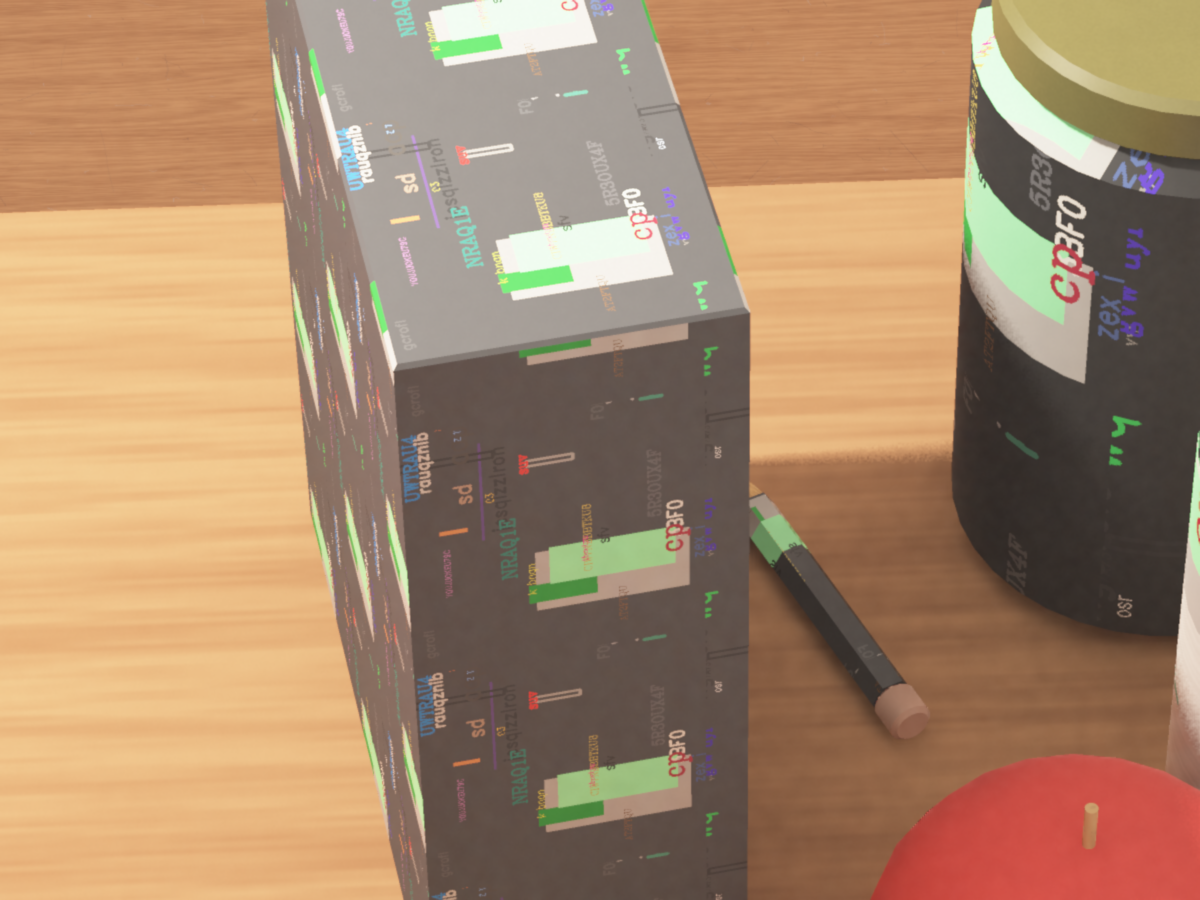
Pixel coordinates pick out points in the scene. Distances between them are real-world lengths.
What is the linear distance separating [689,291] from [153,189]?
5.406ft

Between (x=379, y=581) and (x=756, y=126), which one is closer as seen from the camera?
(x=379, y=581)

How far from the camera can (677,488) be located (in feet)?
2.854

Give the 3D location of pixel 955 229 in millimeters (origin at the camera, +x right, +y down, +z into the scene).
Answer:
(82, -51, 1132)

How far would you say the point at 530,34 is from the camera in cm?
89.3

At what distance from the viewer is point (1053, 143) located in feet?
3.131

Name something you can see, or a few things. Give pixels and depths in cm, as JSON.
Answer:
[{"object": "pencil", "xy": [835, 619], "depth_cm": 103.7}]

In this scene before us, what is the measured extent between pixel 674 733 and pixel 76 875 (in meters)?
0.152

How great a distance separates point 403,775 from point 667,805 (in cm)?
5.3

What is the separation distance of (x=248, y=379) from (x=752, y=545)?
0.123 m

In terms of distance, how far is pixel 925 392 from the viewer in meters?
1.095

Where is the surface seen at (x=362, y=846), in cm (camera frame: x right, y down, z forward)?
(-4.9, 8.1, 100.7)

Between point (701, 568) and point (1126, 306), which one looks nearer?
point (701, 568)

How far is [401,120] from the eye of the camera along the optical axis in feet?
2.878

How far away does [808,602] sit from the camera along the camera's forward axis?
3.422 feet

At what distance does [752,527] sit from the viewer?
105.9cm

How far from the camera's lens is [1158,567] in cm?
102.0

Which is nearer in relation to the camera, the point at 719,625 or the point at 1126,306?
the point at 719,625
